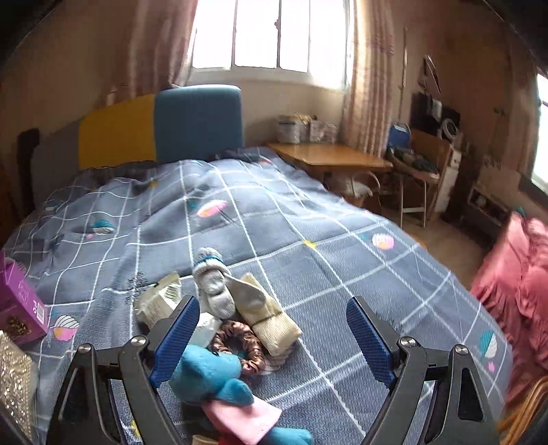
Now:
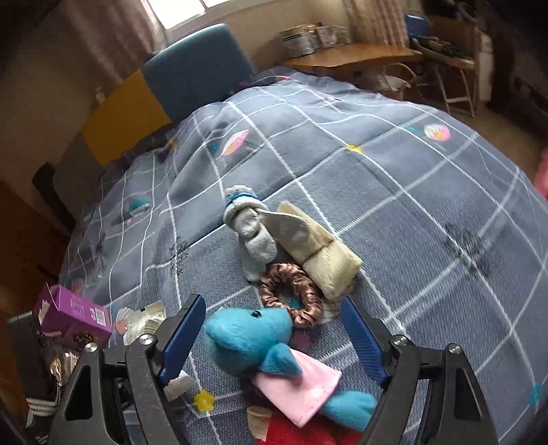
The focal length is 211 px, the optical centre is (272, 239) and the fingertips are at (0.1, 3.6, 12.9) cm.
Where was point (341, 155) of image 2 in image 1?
[298, 248]
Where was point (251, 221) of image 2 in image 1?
[217, 281]
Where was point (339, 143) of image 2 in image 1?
[299, 237]
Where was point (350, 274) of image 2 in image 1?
[291, 340]
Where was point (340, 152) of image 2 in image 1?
[298, 245]
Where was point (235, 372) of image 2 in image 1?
[192, 397]
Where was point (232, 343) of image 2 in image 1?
[201, 369]
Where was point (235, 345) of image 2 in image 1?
[203, 371]
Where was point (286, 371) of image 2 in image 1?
[241, 400]
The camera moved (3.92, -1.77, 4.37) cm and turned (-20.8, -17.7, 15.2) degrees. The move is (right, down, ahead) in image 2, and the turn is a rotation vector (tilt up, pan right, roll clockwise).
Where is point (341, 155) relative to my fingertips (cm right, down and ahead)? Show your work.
Match in image 1: (298, 248)
Lens distortion: too large to triangulate
Depth by eye ~ 27.0 cm
Right of the camera ~ 9.7 cm
Down from the camera ~ -11.8 cm
From the fingertips = (right, down, depth) - fingertips = (9.7, -11.8, 27.0) - (0.1, 3.6, 12.9) = (9.6, -15.4, 14.1) cm
Would the fingertips close on that exact spot? no
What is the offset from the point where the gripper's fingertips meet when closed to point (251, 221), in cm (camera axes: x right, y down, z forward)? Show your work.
Match in image 1: (217, 281)
Lens distortion: small
Without the rotation = (217, 281) rotated by (20.8, 17.7, -15.2) degrees = (286, 208)
Parallax in x = 286 - 251 = 35 px
Pixels from centre = 286 - 272 = 14 px
Depth = (focal length * move right - pixels from centre * move ahead) / parallax = (211 * 3.92 - 14 * 4.37) / 35 = (827.12 - 61.18) / 35 = 765.94 / 35 = 21.9 cm
Right of the camera = (x - centre x) * depth / focal length = (251 - 272) * 21.9 / 211 = -2.2 cm
Down from the camera = (y - centre y) * depth / focal length = (221 - 239) * 21.9 / 211 = -1.9 cm
From the fingertips = (right, down, depth) - fingertips = (-2.2, -1.9, 21.9) - (0.1, 3.6, 12.9) = (-2.3, -5.5, 9.0) cm
Would the fingertips close on that exact spot? no
